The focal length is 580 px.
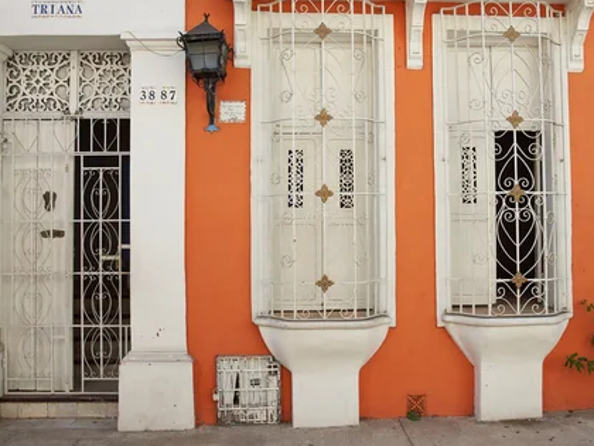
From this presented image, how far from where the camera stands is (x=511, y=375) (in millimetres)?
4780

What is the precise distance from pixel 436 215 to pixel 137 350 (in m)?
2.69

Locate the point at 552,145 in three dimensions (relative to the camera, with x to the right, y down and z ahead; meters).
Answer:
(2.20, -0.67, 4.89)

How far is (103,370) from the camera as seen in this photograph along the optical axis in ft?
17.0

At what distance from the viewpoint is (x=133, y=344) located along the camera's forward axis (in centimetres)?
476

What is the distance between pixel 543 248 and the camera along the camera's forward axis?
4.89 m

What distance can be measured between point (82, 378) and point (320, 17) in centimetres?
371

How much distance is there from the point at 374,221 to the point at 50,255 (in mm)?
2866

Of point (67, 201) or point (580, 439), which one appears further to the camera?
point (67, 201)

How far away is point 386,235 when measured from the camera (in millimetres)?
4797

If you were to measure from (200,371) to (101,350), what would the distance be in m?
0.97

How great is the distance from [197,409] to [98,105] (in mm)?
2755

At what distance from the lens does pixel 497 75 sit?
16.5 ft

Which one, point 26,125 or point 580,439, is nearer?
point 580,439

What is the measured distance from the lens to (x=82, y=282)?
514 centimetres

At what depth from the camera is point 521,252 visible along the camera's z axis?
510cm

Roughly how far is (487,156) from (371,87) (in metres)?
1.15

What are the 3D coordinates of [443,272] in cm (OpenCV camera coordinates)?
(123, 41, 483)

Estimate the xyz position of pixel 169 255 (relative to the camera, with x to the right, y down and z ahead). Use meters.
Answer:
(-1.04, 0.26, 4.75)

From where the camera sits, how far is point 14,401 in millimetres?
5061
